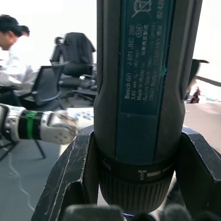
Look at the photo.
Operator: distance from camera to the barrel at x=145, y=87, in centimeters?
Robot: around 5.9 centimeters
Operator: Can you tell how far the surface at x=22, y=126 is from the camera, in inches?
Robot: around 11.9 inches
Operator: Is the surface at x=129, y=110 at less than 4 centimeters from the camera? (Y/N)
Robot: N
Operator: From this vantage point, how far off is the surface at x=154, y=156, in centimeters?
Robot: around 6.8 centimeters
